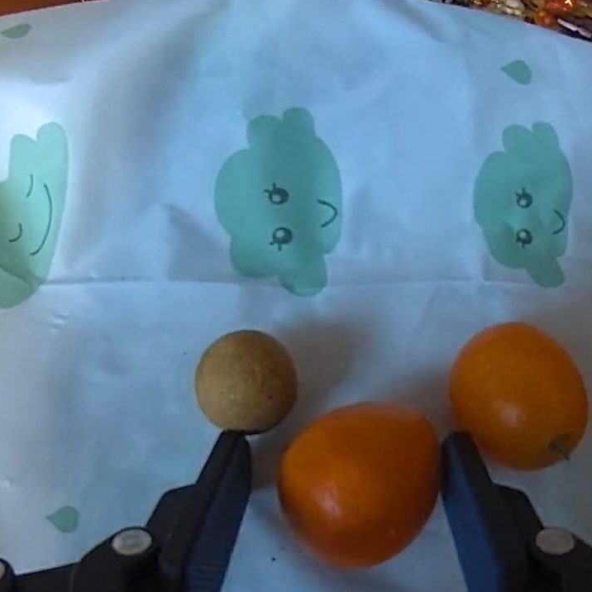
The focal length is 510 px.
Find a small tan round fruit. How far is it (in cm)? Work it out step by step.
Location: (246, 379)
Edge pixels: (193, 382), (297, 382)
Span in pixels = 297 - 193 = 104 px
Physical span: about 2.5 cm
Depth = focal length * physical span / span in pixels = 510 * 2.5 / 104 = 12.3 cm
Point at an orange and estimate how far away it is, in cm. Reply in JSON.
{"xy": [359, 481], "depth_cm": 9.4}
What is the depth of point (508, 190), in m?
0.180
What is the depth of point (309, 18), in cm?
17.3
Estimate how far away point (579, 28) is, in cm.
154.8
